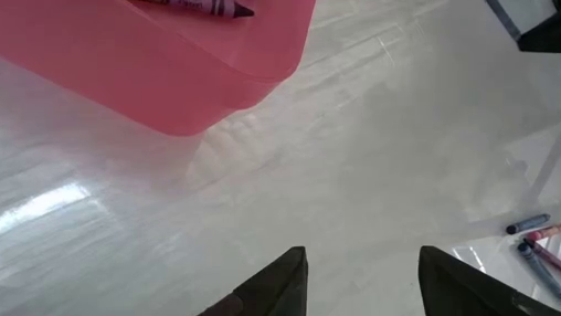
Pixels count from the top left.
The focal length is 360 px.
By my estimate, the purple crayon located at 539,249 is 0.37 meters from the camera.
Relative to the gripper, the blue crayon located at 541,272 is on the right.
For the fingertips to be even with the blue crayon located at 541,272, the arm must advance 0.22 meters.
From the hand's current position, the pink tray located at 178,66 is to the left.
In the tool frame, the up-or-down offset from the tool line to the blue crayon located at 541,272 is 0.14 meters down.
With the gripper as reference, the purple crayon located at 539,249 sits to the right.
Looking down the gripper's axis, the fingertips are behind the pink tray by 0.02 meters.
